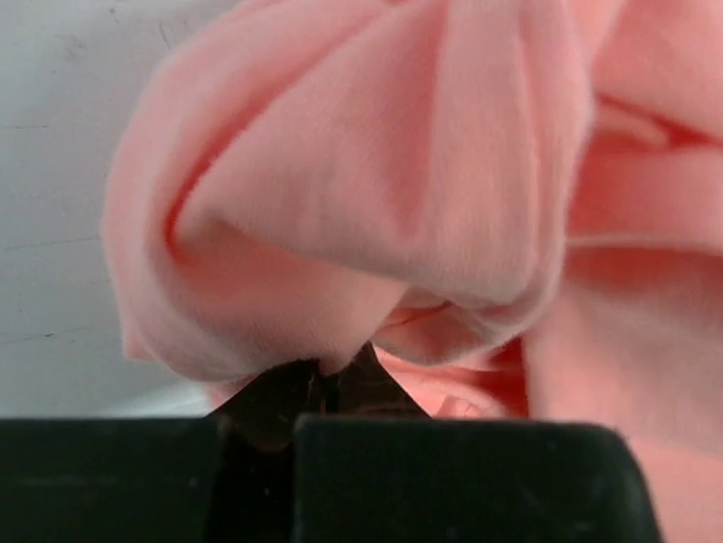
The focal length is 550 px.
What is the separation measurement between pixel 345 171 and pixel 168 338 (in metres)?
0.051

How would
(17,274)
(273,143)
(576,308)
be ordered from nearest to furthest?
(273,143) < (17,274) < (576,308)

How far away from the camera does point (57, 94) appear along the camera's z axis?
0.103m

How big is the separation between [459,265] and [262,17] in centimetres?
6.0

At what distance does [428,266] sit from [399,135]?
0.95 inches

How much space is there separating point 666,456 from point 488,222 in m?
0.102

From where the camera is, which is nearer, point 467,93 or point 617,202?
point 467,93

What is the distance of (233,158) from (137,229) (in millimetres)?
25

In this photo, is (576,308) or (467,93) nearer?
(467,93)

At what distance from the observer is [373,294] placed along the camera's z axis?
11.2 cm

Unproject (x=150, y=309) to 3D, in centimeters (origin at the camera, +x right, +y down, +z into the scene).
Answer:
(-4.2, 0.8, 10.8)

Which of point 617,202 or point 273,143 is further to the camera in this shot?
point 617,202

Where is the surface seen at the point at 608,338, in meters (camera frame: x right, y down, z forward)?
(0.065, 0.018, 0.144)

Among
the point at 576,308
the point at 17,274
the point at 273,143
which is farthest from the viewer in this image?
the point at 576,308

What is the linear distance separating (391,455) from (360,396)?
5.6cm

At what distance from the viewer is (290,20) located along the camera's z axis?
0.102m

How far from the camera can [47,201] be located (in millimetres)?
111

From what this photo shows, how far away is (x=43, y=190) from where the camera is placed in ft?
0.360

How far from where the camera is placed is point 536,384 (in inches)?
5.57

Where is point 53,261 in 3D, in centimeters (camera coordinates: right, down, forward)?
(-6.7, -0.2, 11.7)

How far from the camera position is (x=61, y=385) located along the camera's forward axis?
0.429ft

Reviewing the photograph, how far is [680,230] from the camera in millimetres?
126

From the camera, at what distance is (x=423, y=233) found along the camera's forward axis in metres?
0.097
